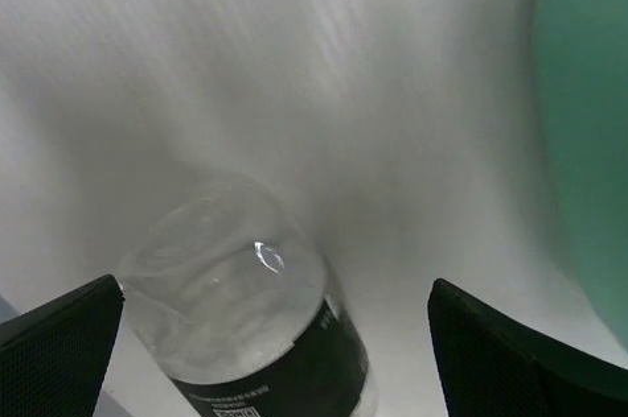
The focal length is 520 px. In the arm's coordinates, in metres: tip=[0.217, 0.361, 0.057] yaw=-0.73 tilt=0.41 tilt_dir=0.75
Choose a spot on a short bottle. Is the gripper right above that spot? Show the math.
Short bottle: at (234, 306)
Going straight down, the gripper lands at: (273, 289)
Error right in the image ≈ -0.010 m
Error up in the image ≈ 0.001 m
Image right, in the arm's axes = (cos(yaw), sin(yaw)) = (cos(-0.73), sin(-0.73)) = (0.745, -0.667)
Image up, in the arm's axes = (-sin(yaw), cos(yaw)) = (0.667, 0.745)
Move = error right * image right + error up * image up = -0.010 * (0.745, -0.667) + 0.001 * (0.667, 0.745) = (-0.007, 0.007) m
Goal = tip + move = (0.217, 0.361) + (-0.007, 0.007) = (0.210, 0.368) m
Distance to move = sqrt((-0.007)^2 + 0.007^2) = 0.010 m
Lined up (within 0.02 m)? 0.010 < 0.02, so yes
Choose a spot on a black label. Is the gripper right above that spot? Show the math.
Black label: at (282, 412)
Going straight down, the gripper lands at: (273, 289)
Error right in the image ≈ 0.002 m
Error up in the image ≈ -0.033 m
Image right, in the arm's axes = (cos(yaw), sin(yaw)) = (cos(-0.73), sin(-0.73)) = (0.745, -0.667)
Image up, in the arm's axes = (-sin(yaw), cos(yaw)) = (0.667, 0.745)
Move = error right * image right + error up * image up = 0.002 * (0.745, -0.667) + (-0.033) * (0.667, 0.745) = (-0.021, -0.026) m
Goal = tip + move = (0.217, 0.361) + (-0.021, -0.026) = (0.196, 0.335) m
Distance to move = sqrt((-0.021)^2 + (-0.026)^2) = 0.033 m
Lined up (within 0.02 m)? 0.033 >= 0.02, so no
